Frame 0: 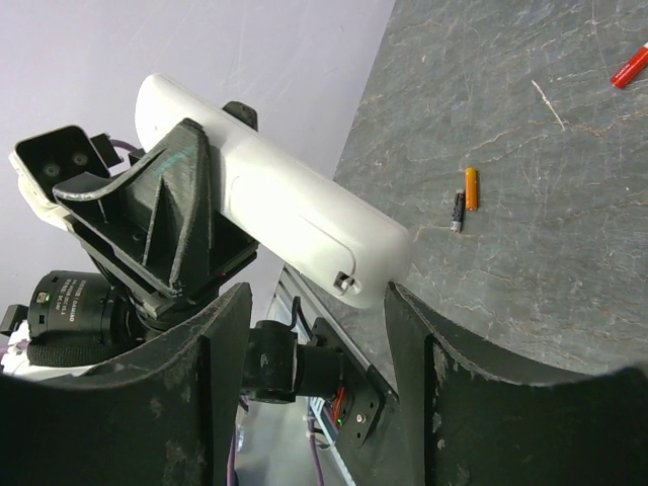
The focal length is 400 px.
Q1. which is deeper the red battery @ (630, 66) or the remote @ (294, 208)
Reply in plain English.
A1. Farther: the red battery

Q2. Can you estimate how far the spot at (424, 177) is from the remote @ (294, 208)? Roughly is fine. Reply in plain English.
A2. I get 34 cm.

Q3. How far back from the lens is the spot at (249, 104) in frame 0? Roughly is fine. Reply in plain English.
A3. Close to 66 cm.

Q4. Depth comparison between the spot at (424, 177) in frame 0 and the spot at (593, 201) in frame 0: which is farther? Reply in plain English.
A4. The spot at (424, 177) in frame 0, by depth.

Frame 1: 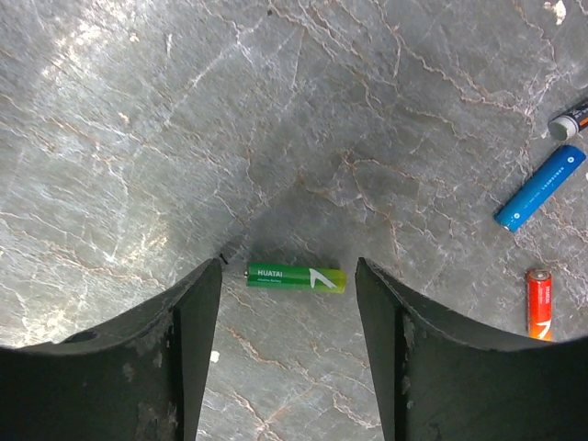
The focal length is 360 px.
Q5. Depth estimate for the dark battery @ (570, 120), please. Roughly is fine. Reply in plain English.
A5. About 14 cm.

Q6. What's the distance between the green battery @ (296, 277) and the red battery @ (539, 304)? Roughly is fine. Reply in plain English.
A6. About 13 cm apart.

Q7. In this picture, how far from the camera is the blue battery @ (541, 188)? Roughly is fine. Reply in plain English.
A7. 15 cm.

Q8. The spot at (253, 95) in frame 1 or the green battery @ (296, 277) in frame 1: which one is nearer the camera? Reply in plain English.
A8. The spot at (253, 95) in frame 1 sits closer.

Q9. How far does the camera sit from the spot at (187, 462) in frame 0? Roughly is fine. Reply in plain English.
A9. Somewhere near 8 cm.

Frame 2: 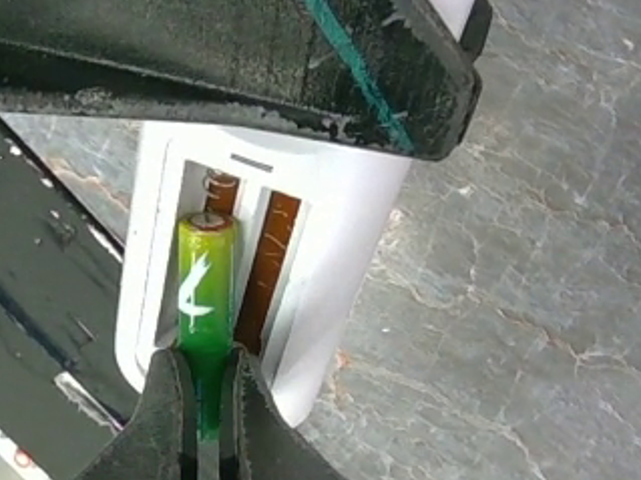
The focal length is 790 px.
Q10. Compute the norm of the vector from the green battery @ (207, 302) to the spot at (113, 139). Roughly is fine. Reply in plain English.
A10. They're about 20 cm apart.

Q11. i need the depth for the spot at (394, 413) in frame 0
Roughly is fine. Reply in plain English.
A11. Around 41 cm.

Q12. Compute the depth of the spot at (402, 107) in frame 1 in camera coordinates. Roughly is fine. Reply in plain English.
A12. 14 cm from the camera.

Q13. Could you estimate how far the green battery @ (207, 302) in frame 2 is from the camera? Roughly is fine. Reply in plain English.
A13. It's about 14 cm away.

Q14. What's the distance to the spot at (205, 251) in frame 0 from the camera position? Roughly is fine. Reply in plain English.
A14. The spot at (205, 251) in frame 0 sits about 18 cm away.

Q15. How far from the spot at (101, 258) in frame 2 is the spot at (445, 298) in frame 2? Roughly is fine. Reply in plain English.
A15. Close to 15 cm.

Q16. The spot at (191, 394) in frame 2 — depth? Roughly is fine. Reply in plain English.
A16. Roughly 12 cm.

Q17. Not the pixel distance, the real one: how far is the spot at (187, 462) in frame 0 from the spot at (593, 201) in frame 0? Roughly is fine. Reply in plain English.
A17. Close to 31 cm.

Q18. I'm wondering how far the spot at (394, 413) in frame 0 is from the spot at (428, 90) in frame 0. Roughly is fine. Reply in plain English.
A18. Somewhere around 38 cm.

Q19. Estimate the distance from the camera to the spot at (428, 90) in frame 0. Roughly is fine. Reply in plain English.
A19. 49 cm or so.

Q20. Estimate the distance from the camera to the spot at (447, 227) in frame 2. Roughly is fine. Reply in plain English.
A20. The depth is 31 cm.

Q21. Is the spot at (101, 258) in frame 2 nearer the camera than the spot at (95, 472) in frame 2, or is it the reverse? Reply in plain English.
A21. I'd say the spot at (95, 472) in frame 2.

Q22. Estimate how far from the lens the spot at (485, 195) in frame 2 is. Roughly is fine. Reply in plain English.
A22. I'd say 31 cm.

